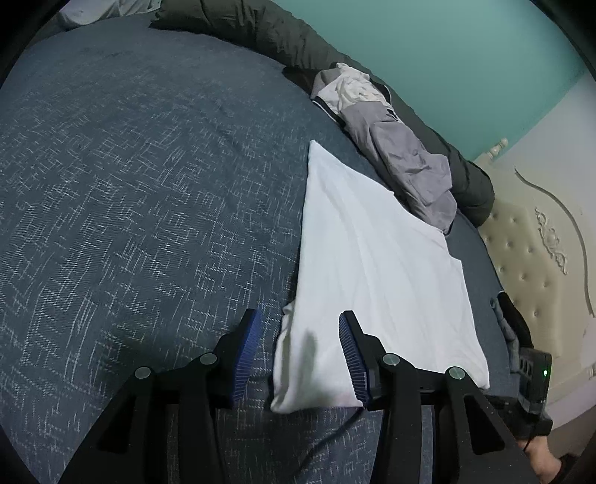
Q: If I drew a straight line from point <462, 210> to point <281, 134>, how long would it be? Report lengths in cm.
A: 105.7 cm
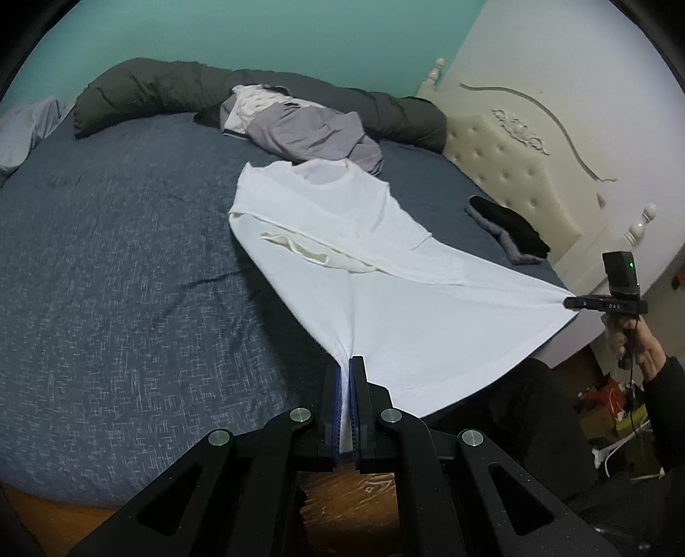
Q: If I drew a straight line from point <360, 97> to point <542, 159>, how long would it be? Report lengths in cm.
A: 85.6 cm
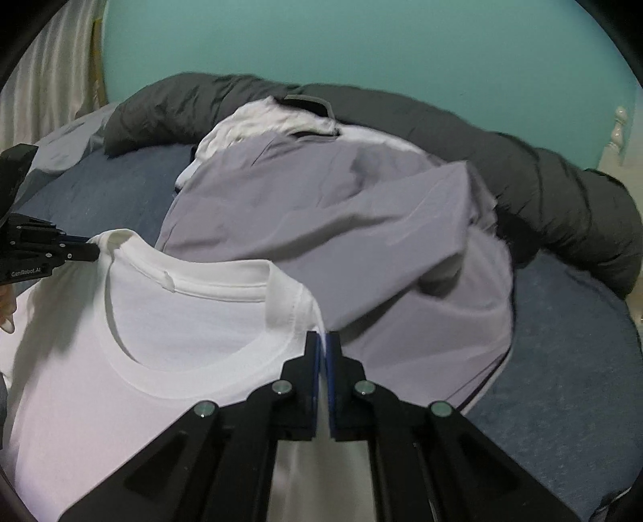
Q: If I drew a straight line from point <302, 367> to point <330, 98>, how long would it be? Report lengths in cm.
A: 59.1 cm
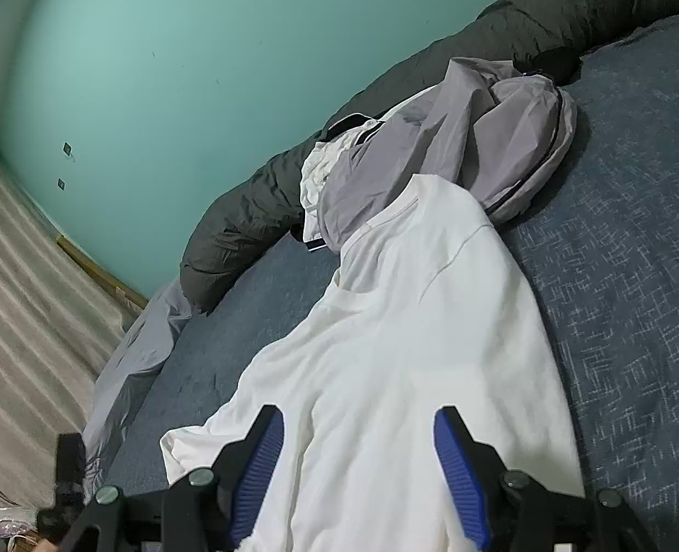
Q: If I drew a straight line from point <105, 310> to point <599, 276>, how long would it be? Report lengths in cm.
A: 216.8 cm
